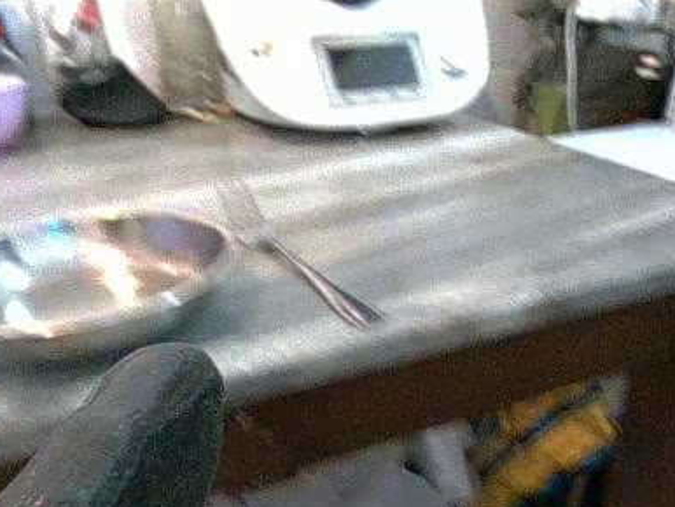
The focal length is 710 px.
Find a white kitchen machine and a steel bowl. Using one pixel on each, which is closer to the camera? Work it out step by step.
White kitchen machine: pixel (350, 28), depth ≈ 71.3 cm
Steel bowl: pixel (58, 287), depth ≈ 37.8 cm
Comparison: 37.8 < 71.3
Closer: steel bowl
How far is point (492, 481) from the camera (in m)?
0.941
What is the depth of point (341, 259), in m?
0.430
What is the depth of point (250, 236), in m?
0.457
